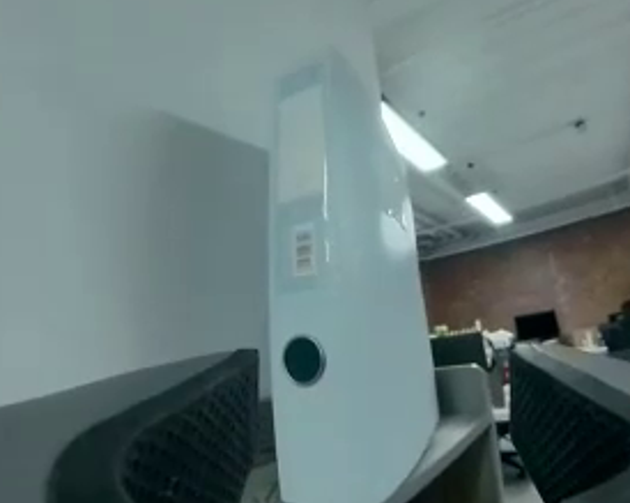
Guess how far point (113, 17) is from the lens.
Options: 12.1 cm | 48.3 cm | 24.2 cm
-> 24.2 cm
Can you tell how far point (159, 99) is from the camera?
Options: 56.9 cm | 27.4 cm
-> 27.4 cm
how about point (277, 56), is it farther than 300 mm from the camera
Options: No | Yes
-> Yes
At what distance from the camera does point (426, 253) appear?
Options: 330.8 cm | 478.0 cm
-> 478.0 cm
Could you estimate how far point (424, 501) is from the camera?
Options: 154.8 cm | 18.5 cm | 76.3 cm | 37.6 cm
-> 37.6 cm
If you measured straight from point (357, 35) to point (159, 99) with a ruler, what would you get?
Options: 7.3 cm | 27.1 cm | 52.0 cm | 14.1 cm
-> 52.0 cm
